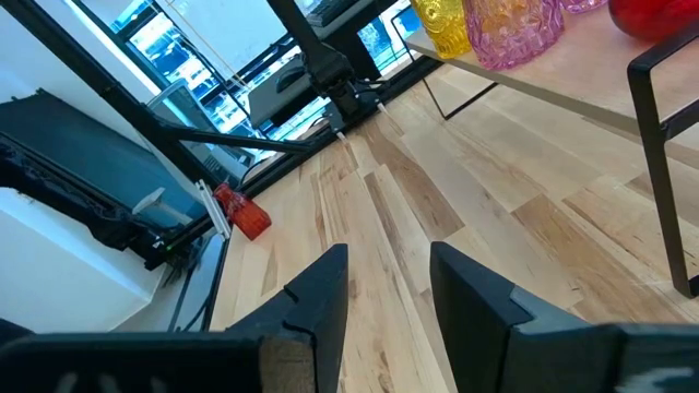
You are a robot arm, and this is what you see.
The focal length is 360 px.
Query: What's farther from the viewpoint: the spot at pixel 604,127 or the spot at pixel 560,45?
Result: the spot at pixel 604,127
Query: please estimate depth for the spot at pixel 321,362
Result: approximately 6.5 centimetres
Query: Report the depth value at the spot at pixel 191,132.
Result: approximately 74.0 centimetres
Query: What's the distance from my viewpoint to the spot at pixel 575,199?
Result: approximately 33.7 centimetres
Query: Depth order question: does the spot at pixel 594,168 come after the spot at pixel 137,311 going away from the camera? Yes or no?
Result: no
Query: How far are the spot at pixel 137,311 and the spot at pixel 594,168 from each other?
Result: approximately 354.5 centimetres
